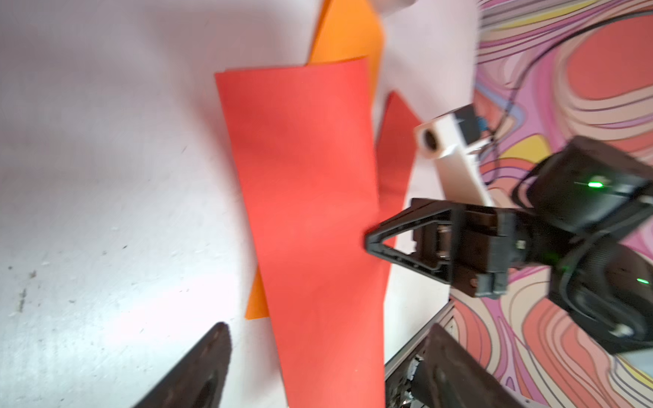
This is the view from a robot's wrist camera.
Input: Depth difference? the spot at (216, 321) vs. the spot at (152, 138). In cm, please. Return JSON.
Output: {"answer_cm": 4.4}
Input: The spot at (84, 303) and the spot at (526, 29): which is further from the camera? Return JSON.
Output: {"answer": "spot at (526, 29)"}
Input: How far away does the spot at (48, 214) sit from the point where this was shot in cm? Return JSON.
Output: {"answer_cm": 11.6}
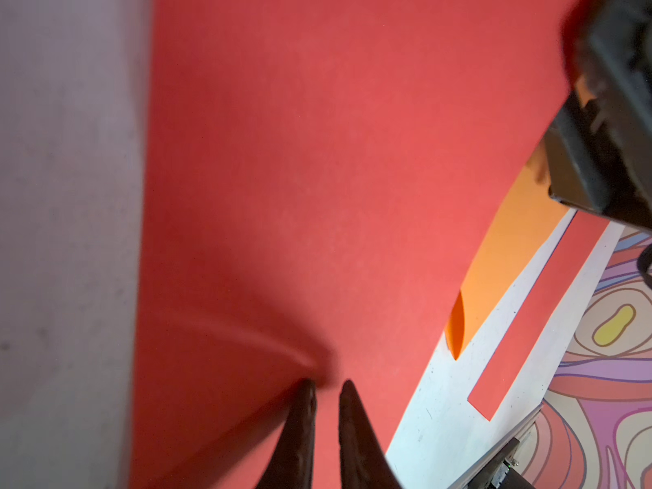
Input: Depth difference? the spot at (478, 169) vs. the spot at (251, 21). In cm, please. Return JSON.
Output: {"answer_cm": 4.8}
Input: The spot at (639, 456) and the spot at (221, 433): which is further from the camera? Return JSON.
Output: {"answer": "spot at (639, 456)"}
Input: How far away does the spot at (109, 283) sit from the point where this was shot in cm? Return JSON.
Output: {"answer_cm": 5.1}
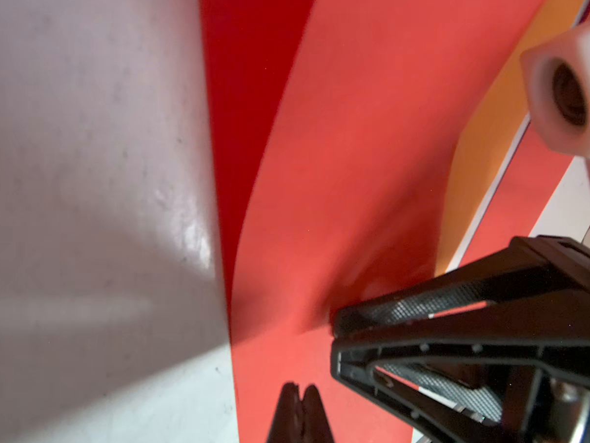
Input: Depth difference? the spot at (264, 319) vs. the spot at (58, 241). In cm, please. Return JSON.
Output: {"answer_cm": 4.7}
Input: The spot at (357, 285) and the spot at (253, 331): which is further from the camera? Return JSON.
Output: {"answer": "spot at (357, 285)"}
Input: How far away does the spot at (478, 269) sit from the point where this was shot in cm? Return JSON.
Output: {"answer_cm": 12.7}
